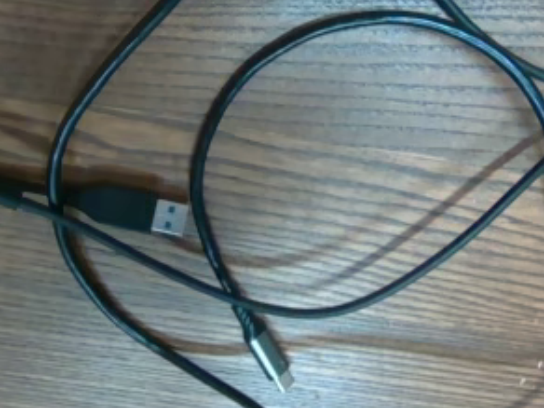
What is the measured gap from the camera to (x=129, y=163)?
0.229 metres

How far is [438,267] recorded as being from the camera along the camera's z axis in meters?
0.251

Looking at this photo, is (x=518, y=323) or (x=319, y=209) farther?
(x=518, y=323)

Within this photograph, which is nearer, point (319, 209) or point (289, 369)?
point (319, 209)

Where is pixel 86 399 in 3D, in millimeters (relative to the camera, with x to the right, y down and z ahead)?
(-81, 86, 264)

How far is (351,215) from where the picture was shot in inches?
9.47

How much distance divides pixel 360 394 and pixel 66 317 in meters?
0.132

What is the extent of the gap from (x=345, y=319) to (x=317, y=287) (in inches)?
0.77

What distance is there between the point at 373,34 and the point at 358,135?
37 mm

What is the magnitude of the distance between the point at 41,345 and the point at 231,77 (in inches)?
5.45

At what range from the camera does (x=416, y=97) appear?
226mm

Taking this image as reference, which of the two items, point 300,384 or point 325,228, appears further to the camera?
point 300,384

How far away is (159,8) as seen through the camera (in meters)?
0.207

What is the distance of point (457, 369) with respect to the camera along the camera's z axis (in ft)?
0.879

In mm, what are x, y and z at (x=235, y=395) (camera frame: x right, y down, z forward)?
(-16, 83, 263)

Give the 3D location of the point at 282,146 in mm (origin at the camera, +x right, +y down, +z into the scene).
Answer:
(4, -22, 230)

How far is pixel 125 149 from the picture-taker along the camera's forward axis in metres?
0.228

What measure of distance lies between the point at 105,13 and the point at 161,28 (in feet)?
0.065

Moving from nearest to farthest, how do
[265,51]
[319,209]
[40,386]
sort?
[265,51], [319,209], [40,386]

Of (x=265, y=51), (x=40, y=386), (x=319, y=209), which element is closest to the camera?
(x=265, y=51)

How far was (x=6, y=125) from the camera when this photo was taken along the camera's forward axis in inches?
8.75

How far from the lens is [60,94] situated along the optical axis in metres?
0.219

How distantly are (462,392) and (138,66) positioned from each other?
19.7 cm
